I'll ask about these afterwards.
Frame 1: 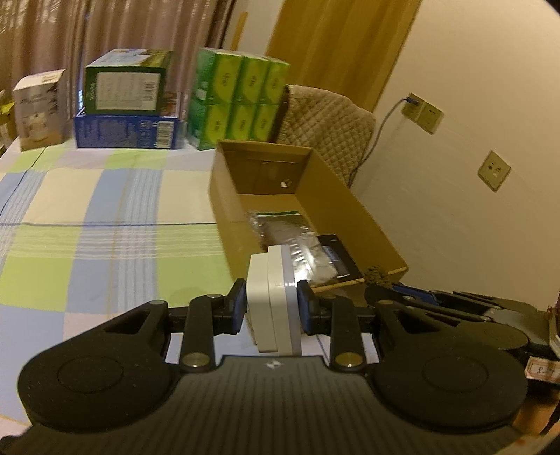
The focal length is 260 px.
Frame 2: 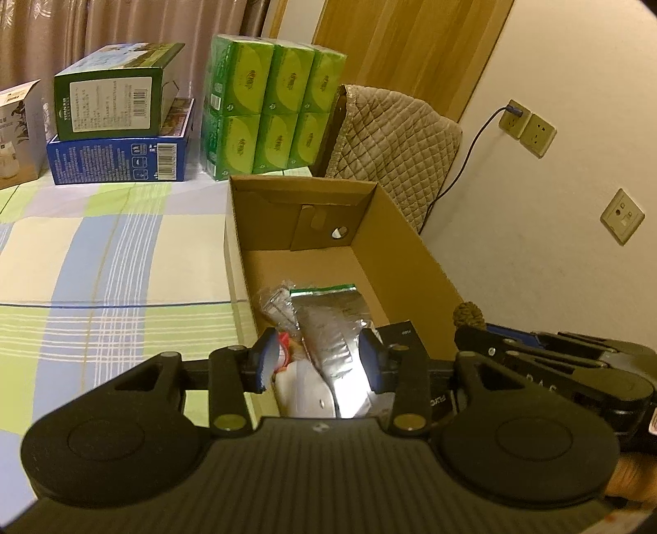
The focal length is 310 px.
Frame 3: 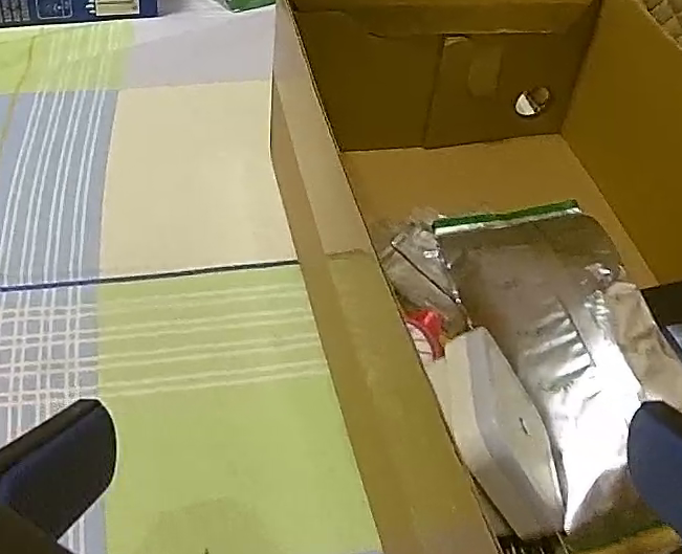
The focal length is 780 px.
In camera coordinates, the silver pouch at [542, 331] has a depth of 342 mm.
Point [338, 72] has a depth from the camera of 454 mm.
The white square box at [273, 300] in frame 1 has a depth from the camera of 129 mm.
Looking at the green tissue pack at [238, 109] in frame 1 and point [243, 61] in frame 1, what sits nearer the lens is point [243, 61] in frame 1.
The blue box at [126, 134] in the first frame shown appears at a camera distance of 548 mm.
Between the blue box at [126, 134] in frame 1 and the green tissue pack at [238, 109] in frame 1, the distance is 300 mm.
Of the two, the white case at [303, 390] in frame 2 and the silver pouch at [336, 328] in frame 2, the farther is the silver pouch.
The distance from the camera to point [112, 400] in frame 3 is 369 mm.
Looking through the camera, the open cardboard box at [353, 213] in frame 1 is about 448 mm away.
